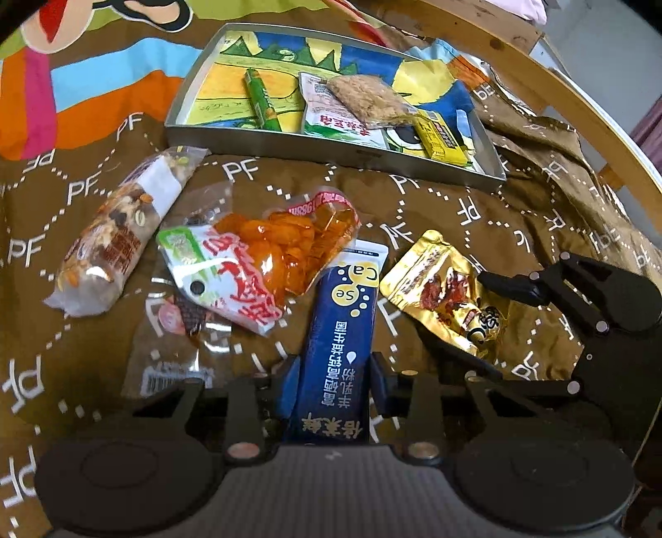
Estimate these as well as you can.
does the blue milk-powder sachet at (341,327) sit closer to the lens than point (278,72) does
yes

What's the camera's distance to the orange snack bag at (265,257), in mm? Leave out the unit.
157

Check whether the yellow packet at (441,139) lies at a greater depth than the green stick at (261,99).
yes

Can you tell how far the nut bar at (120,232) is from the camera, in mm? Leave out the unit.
135

